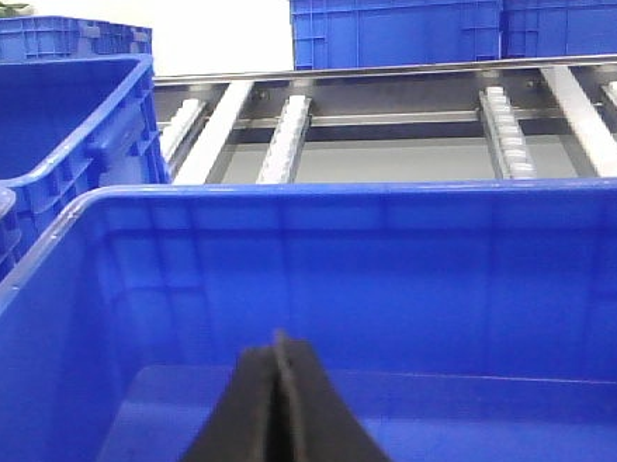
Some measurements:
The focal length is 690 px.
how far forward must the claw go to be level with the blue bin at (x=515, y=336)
33.1 centimetres.
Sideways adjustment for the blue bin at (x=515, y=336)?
Right: 17.2 centimetres.
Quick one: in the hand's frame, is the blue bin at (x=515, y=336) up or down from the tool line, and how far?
Down: 18.6 centimetres.
